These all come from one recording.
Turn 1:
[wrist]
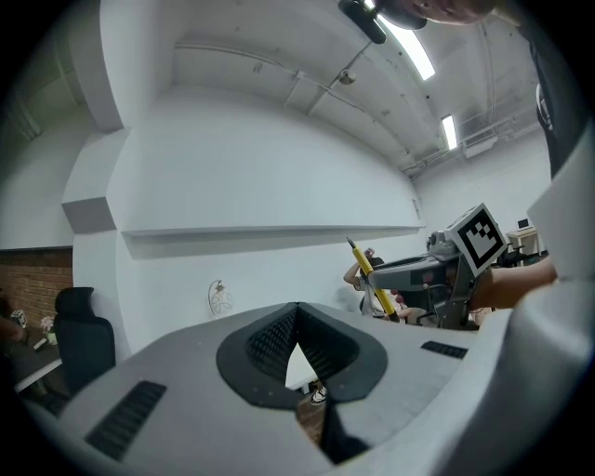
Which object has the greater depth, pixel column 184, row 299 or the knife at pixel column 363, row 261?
Pixel column 184, row 299.
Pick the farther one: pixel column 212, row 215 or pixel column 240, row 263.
Pixel column 240, row 263.
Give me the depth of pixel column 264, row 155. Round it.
Approx. 101 cm.
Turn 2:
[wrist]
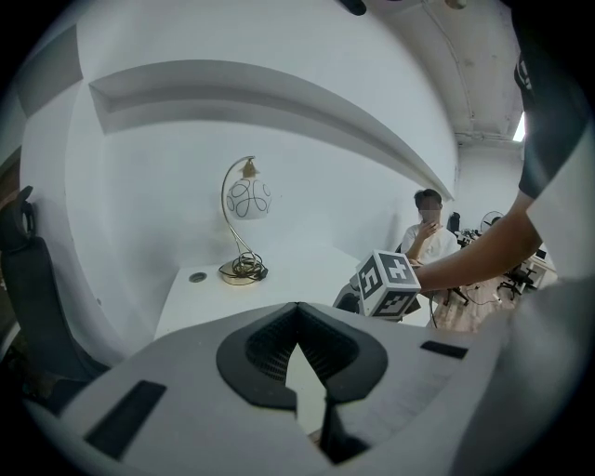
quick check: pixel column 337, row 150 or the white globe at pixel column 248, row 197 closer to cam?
The white globe at pixel column 248, row 197.
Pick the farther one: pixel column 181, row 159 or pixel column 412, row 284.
Pixel column 181, row 159.
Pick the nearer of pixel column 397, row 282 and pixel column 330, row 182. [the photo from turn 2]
Pixel column 397, row 282.
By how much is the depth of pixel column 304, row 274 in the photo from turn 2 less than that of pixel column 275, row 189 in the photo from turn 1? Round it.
45 cm.
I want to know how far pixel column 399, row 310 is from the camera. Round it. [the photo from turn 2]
Approx. 16 cm.
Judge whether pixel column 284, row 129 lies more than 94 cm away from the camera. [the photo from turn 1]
Yep.
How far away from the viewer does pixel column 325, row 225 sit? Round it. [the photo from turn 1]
Approx. 113 cm.
